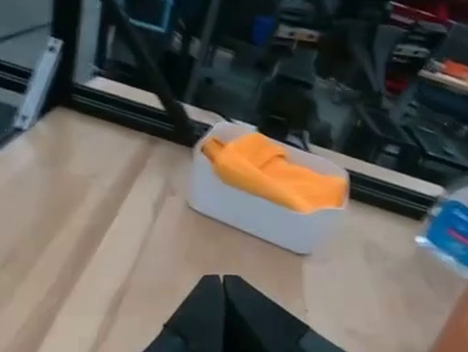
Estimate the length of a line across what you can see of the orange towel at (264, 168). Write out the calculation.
Real size ≈ 17.9 cm
Opposite edges: (208, 141), (339, 206)
Size in the image = √((339 − 208)² + (206 − 141)²) = 146 px
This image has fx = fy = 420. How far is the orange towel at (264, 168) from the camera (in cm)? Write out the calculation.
Depth = focal length × real size / size in the image = 420 × 17.9 / 146 = 51.5 cm
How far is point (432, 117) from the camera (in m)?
3.162
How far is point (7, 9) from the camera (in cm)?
342.1
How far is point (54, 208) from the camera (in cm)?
48.0
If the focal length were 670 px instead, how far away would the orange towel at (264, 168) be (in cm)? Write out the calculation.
Depth = focal length × real size / size in the image = 670 × 17.9 / 146 = 82.1 cm
